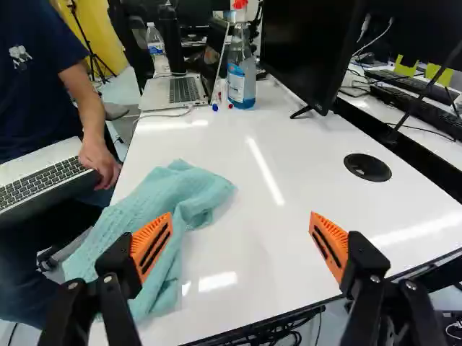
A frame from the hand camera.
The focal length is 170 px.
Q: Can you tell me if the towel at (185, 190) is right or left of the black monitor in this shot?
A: left
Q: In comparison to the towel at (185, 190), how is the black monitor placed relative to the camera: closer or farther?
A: farther
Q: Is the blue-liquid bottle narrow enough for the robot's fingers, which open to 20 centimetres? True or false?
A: true
